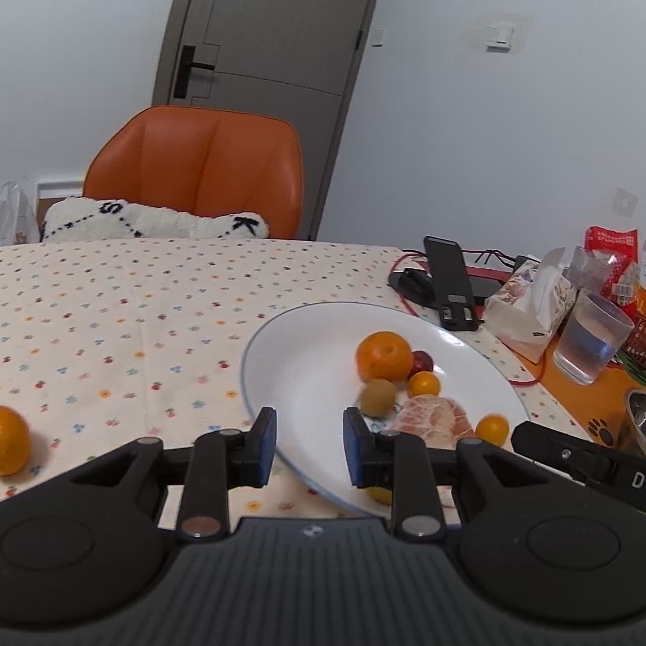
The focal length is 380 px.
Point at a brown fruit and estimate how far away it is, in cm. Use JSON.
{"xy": [378, 397], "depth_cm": 24.7}
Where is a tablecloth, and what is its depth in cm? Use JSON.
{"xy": [89, 318], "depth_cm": 28.0}
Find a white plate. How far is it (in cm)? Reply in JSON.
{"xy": [275, 344], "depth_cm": 26.0}
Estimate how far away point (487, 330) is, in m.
0.418
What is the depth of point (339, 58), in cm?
139.7
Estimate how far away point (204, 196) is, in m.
0.733
